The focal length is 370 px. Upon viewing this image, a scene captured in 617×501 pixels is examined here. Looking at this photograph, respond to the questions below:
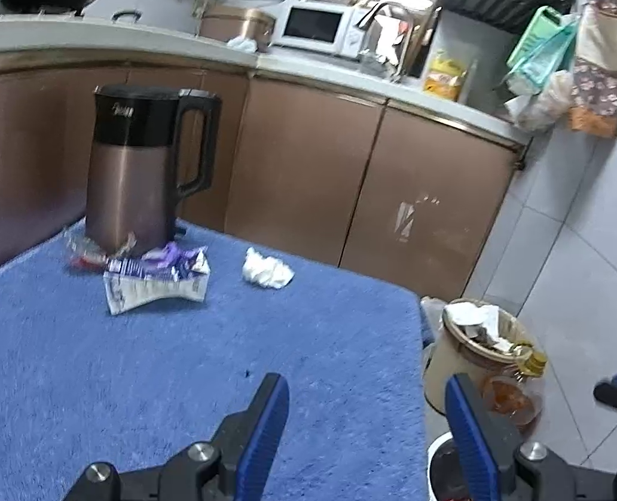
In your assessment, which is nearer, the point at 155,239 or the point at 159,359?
the point at 159,359

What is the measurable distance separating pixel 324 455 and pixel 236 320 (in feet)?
0.66

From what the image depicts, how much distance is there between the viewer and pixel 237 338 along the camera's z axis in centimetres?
39.6

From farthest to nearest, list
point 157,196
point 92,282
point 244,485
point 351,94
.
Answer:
point 351,94 > point 157,196 > point 92,282 > point 244,485

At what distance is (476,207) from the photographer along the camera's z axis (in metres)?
1.09

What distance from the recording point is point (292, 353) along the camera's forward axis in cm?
39.2

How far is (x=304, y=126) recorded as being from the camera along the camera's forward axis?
112.7 centimetres

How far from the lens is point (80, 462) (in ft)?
0.70

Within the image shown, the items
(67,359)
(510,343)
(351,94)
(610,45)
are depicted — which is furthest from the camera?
(351,94)

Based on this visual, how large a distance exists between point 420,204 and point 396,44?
85.1 centimetres

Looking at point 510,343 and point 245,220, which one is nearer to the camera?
point 510,343

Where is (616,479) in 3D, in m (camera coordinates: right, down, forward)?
(0.069, 0.052, 0.049)

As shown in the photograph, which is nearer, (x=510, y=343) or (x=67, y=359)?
(x=67, y=359)

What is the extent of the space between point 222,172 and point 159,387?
94.6 cm

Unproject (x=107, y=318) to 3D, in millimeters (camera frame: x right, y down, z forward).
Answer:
(-234, 71, 374)

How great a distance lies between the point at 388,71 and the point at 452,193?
2.247ft

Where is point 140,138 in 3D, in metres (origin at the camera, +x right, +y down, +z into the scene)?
(-0.229, -0.151, 0.442)

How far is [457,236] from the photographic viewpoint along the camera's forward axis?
44.88 inches

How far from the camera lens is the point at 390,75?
4.650 feet

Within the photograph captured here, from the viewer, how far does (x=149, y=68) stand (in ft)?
2.07

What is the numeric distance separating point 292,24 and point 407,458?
1.72 metres

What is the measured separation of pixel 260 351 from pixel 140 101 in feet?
1.15

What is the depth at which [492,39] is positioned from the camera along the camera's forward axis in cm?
128.1
